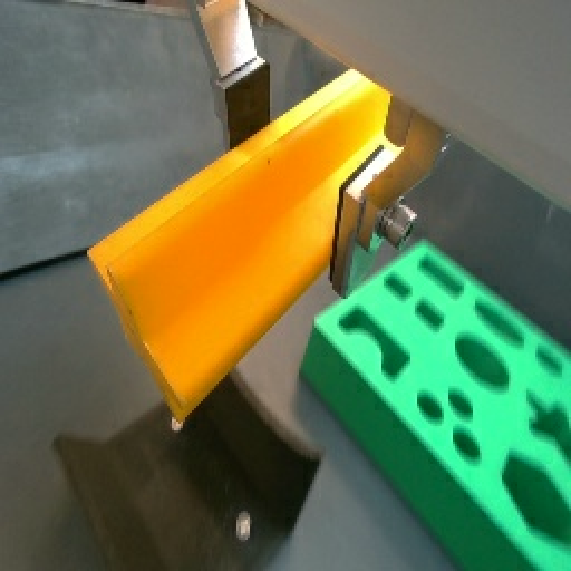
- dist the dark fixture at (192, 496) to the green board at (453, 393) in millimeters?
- Looks like 222mm.
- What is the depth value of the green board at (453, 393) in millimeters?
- Somewhere near 299mm.
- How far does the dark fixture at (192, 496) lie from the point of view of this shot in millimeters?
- Looks like 236mm.
